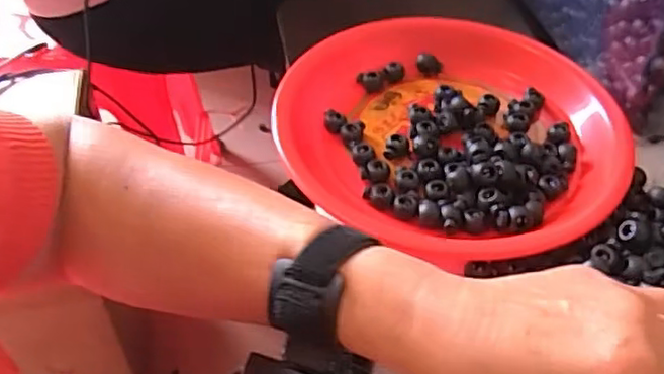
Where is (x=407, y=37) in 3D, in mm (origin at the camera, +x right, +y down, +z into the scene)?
(59, -115, 502)

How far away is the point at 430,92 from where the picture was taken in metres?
0.483

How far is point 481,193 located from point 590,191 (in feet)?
0.252

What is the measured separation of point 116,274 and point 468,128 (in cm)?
24.2

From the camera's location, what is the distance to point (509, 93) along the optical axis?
0.479 m

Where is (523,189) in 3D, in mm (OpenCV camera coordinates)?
(117, 2, 398)

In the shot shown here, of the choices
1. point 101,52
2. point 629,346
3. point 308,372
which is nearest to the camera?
point 629,346

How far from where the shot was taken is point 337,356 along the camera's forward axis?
12.13 inches

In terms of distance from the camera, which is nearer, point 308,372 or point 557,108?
point 308,372

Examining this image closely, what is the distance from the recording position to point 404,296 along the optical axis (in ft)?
0.902

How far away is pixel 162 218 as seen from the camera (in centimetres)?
32.7

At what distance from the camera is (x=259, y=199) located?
13.14 inches

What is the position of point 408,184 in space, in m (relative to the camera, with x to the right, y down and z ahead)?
(0.048, -0.002, 0.406)

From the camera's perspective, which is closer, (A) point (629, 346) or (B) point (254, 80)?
(A) point (629, 346)

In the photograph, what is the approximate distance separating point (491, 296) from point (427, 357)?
0.130ft

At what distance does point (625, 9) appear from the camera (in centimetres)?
42.7

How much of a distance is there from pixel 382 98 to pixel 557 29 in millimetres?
174

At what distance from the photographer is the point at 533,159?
42.0cm

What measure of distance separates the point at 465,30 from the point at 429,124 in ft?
0.354

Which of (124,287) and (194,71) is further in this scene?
(194,71)

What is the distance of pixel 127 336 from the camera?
0.848 meters

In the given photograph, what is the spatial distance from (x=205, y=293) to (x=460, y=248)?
0.140 m

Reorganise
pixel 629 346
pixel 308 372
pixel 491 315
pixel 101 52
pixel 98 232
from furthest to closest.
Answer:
pixel 101 52, pixel 98 232, pixel 308 372, pixel 491 315, pixel 629 346
